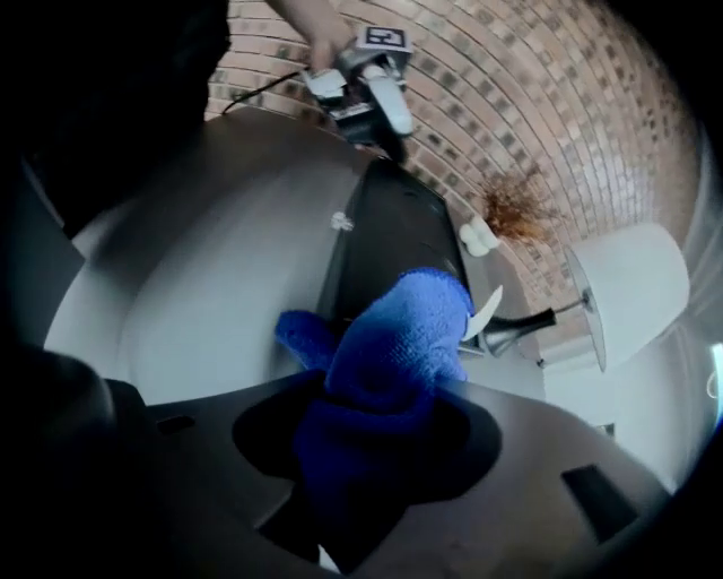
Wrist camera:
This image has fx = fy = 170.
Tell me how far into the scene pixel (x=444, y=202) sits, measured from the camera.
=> 24.7 cm.
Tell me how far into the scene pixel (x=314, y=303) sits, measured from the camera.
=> 16.9 cm.
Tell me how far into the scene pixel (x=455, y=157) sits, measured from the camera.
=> 45.3 cm.
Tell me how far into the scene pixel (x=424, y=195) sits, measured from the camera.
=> 23.0 cm.
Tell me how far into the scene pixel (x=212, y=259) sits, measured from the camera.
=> 13.5 cm.
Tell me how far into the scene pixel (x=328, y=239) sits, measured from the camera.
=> 21.2 cm.
